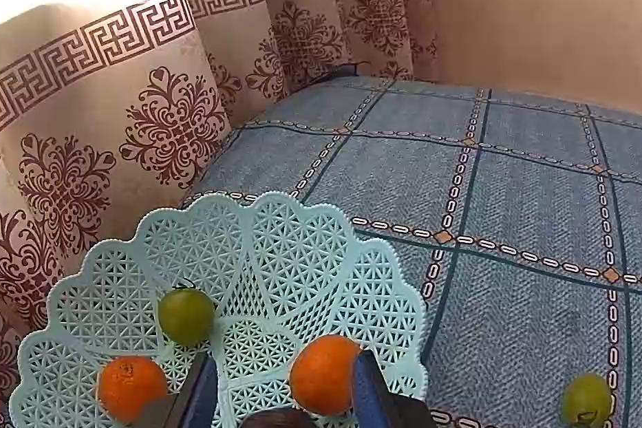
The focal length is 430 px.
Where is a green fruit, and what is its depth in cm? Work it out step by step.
Position in the image: (186, 312)
Opposite edges: (186, 287), (186, 345)
Span in pixels = 345 - 287 = 58 px
Actual span ≈ 3.5 cm
Depth = focal length * actual span / span in pixels = 430 * 3.5 / 58 = 25.9 cm
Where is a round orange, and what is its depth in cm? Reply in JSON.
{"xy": [129, 383], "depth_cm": 21.1}
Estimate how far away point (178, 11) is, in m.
0.355
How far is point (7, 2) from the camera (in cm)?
27.3
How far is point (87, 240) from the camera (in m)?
0.427
